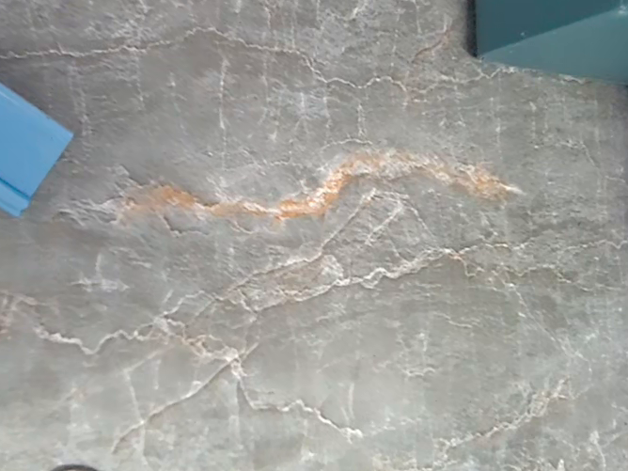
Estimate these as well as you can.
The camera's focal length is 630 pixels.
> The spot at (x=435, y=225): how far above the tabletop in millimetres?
0
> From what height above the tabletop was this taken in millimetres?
188
